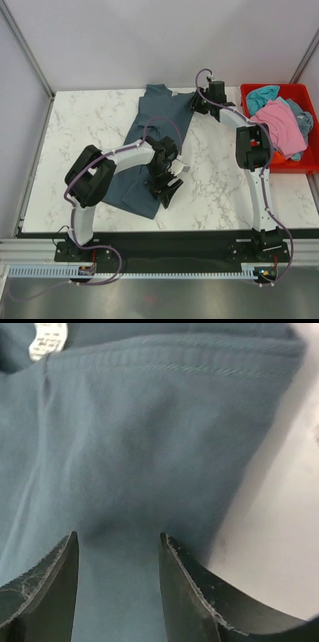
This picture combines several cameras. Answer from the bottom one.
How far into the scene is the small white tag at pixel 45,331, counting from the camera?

18.7 centimeters.

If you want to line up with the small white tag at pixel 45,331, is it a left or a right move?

Left.

